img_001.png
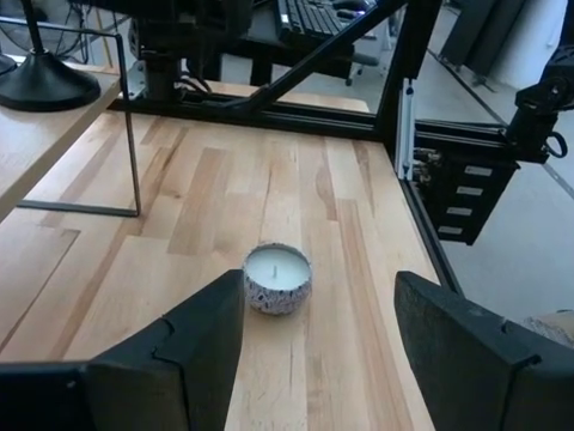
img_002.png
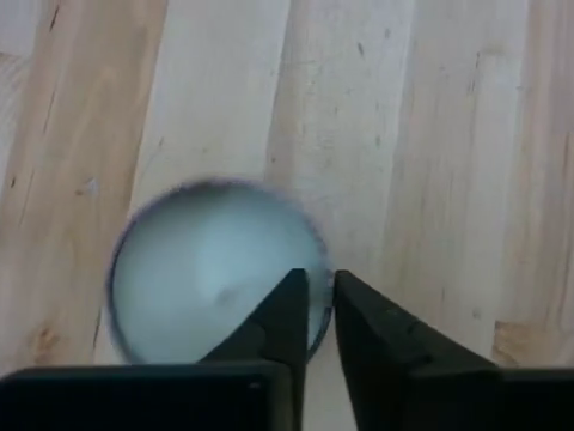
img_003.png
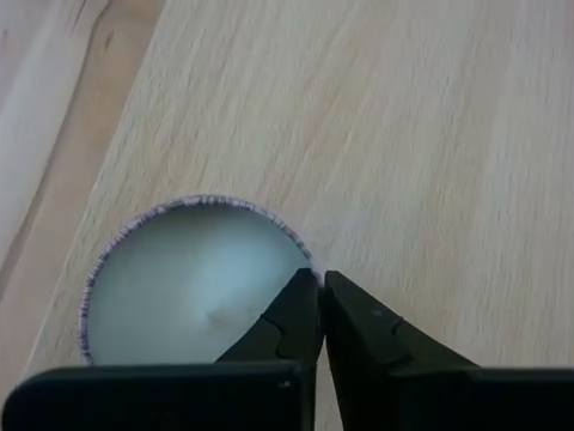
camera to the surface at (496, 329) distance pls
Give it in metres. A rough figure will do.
0.15
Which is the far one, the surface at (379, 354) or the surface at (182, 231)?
surface at (182, 231)
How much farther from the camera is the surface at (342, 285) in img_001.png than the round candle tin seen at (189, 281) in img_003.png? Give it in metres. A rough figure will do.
0.26
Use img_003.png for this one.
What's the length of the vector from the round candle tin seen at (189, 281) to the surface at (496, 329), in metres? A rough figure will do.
0.12
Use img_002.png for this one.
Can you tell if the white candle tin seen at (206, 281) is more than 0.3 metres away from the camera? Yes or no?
No
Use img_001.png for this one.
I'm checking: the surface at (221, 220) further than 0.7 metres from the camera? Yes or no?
No
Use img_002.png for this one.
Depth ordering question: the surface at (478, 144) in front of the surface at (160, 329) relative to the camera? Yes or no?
No
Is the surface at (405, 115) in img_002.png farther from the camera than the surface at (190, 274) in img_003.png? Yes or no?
Yes
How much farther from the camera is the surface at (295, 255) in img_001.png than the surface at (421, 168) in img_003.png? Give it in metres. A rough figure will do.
0.20
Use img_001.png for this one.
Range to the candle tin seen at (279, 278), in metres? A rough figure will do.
0.32
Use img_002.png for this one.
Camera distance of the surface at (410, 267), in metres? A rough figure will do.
0.14
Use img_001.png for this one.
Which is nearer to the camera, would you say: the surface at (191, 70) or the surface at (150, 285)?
surface at (150, 285)
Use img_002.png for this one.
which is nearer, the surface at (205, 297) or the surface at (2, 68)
surface at (205, 297)
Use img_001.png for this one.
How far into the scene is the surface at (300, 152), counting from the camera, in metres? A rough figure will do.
0.57
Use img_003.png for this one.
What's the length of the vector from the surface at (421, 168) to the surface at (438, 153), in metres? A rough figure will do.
0.01
